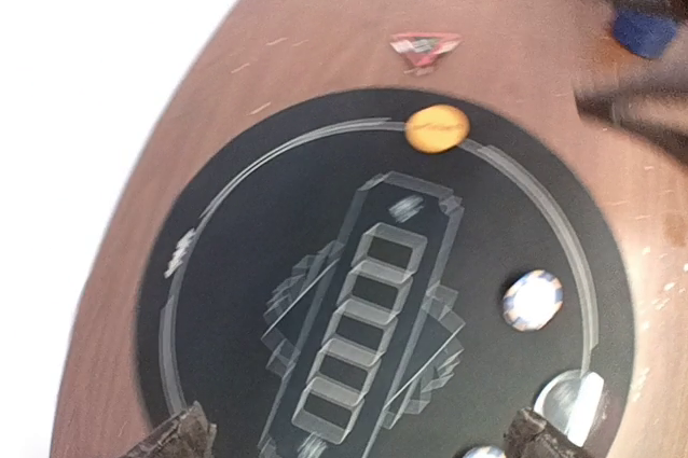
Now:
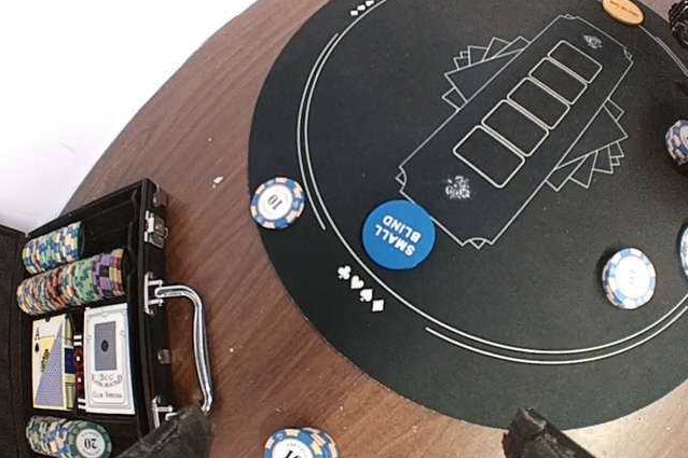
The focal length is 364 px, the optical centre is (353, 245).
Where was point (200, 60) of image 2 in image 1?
[78, 343]
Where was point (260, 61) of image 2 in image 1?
[122, 345]
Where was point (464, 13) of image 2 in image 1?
[264, 236]
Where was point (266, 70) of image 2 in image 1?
[130, 356]
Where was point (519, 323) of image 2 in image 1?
out of view
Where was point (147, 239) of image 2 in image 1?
out of view
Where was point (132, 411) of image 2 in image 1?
out of view
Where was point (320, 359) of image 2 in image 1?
out of view
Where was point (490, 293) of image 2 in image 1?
out of view
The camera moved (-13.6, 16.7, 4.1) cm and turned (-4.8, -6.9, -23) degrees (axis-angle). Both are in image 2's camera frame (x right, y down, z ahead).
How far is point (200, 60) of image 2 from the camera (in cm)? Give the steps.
Same point in image 1: (78, 343)
Lens distortion: too large to triangulate
Estimated depth ≈ 35.1 cm
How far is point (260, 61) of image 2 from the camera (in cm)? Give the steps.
Same point in image 1: (122, 345)
Lens distortion: too large to triangulate
Estimated depth ≈ 32.7 cm
